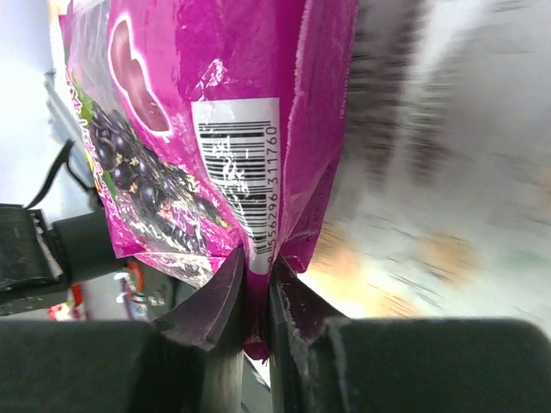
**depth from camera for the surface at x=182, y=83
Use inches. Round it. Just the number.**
4

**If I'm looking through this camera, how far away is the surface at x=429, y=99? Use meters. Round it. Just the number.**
0.12

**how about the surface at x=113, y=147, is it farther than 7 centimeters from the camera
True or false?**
true

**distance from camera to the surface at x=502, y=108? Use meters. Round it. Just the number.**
0.11

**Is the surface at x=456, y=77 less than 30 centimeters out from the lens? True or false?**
true

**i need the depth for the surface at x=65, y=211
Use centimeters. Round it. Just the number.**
59

